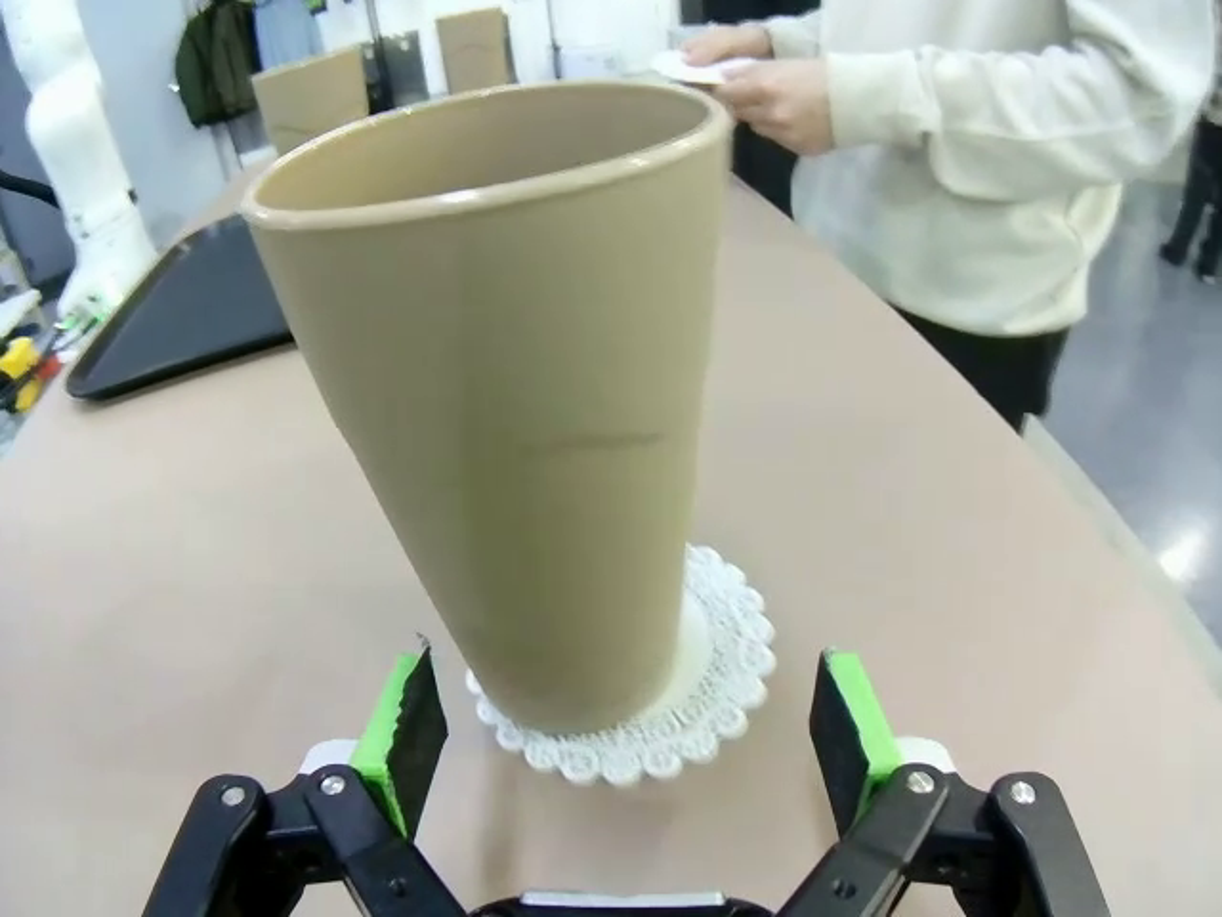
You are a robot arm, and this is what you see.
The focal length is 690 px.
1. Hey, how wide's the cup at (489, 258)? Round it.
I'd put it at 7 centimetres.
2. how far apart the black tray at (205, 310) and the cup at (489, 258)
Round it.
About 49 centimetres apart.
3. Is the bare white doily coaster or is the black tray the farther one from the camera?
the black tray
4. How much distance separates the camera from the cup at (489, 258)? Round it.
It's roughly 8 centimetres from the lens.
